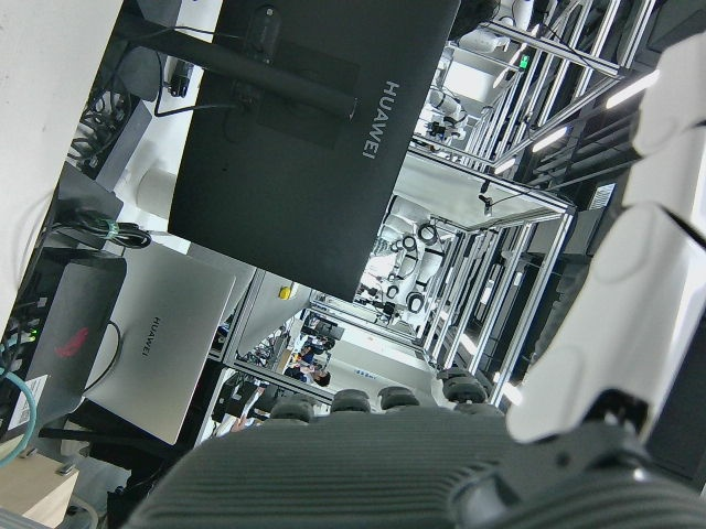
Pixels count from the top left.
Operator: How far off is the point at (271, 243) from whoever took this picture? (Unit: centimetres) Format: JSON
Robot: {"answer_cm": 77}
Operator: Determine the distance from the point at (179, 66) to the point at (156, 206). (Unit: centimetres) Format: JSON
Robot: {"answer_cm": 24}
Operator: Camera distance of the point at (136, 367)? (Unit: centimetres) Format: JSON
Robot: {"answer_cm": 91}
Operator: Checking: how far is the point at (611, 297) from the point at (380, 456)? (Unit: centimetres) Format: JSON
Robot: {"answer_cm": 5}
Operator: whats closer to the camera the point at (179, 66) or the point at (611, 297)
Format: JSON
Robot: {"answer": "point at (611, 297)"}
